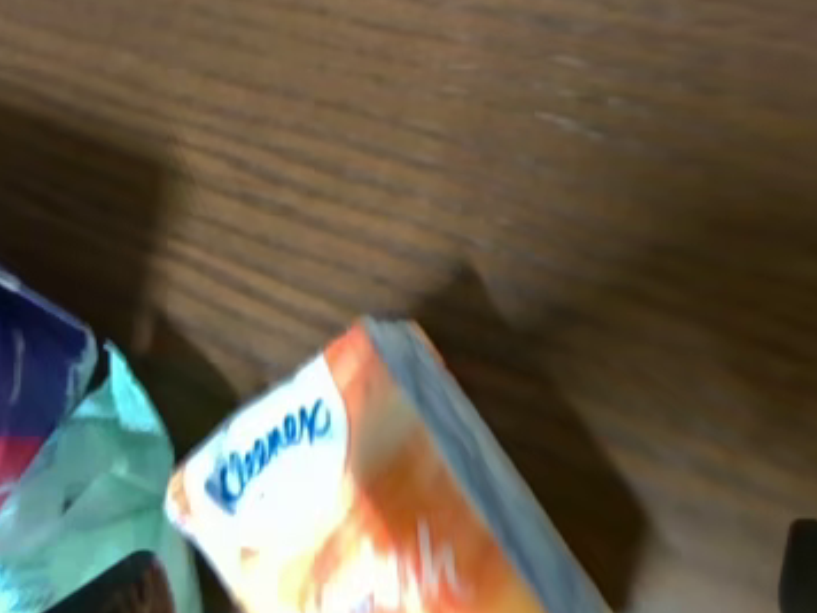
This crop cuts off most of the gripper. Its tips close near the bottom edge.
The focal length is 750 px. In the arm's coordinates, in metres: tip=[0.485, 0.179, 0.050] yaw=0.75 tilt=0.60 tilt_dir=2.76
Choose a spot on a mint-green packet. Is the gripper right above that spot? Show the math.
Mint-green packet: at (81, 515)
Where the gripper would land: (500, 563)
Error right in the picture ≈ -0.076 m
Error up in the picture ≈ 0.005 m
Picture right, in the arm's axes = (cos(yaw), sin(yaw)) = (cos(0.75), sin(0.75)) = (0.732, 0.682)
Picture up, in the arm's axes = (-sin(yaw), cos(yaw)) = (-0.682, 0.732)
Move = error right * picture right + error up * picture up = -0.076 * (0.732, 0.682) + 0.005 * (-0.682, 0.732) = (-0.059, -0.048) m
Goal = tip + move = (0.485, 0.179) + (-0.059, -0.048) = (0.426, 0.131) m
Length of the move = sqrt((-0.059)^2 + (-0.048)^2) = 0.076 m
Lined up (within 0.02 m)? 0.076 >= 0.02, so no
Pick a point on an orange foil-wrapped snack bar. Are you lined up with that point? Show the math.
Orange foil-wrapped snack bar: at (352, 503)
Where the gripper would land: (500, 563)
Error right in the picture ≈ -0.026 m
Error up in the picture ≈ 0.009 m
Picture right, in the arm's axes = (cos(yaw), sin(yaw)) = (cos(0.75), sin(0.75)) = (0.732, 0.682)
Picture up, in the arm's axes = (-sin(yaw), cos(yaw)) = (-0.682, 0.732)
Move = error right * picture right + error up * picture up = -0.026 * (0.732, 0.682) + 0.009 * (-0.682, 0.732) = (-0.025, -0.011) m
Goal = tip + move = (0.485, 0.179) + (-0.025, -0.011) = (0.460, 0.168) m
Length of the move = sqrt((-0.025)^2 + (-0.011)^2) = 0.027 m
Lined up (within 0.02 m)? 0.027 >= 0.02, so no
